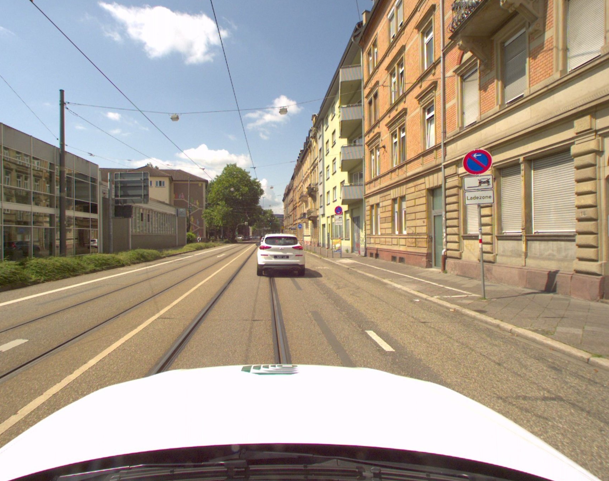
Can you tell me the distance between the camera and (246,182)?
72.2 m

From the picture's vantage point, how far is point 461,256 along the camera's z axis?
1287 cm

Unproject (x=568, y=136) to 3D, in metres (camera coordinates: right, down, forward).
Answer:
(5.90, -2.35, 8.56)

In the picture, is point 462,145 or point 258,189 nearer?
point 462,145

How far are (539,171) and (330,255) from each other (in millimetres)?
16334

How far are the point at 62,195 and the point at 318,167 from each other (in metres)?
29.9

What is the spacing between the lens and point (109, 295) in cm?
829

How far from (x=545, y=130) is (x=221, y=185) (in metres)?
64.5

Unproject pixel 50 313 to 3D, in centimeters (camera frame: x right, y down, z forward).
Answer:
(-511, 144, 636)

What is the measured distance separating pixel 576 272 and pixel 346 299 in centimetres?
503

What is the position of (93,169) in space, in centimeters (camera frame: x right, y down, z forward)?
(-1609, -528, 2427)

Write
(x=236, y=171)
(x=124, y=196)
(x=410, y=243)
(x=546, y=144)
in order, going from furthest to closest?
(x=236, y=171), (x=124, y=196), (x=410, y=243), (x=546, y=144)

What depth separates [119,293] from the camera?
867cm

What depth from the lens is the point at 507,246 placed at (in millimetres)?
10734

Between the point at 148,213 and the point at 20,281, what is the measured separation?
28735mm

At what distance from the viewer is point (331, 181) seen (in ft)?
120

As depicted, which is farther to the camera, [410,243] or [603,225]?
[410,243]

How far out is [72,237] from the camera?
81.0 feet

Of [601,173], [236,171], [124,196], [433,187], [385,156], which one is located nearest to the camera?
[601,173]

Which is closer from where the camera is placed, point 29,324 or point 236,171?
point 29,324

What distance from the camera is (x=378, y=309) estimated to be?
7322 millimetres

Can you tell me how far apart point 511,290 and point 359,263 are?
31.5 feet

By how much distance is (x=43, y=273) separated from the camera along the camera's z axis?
1133cm
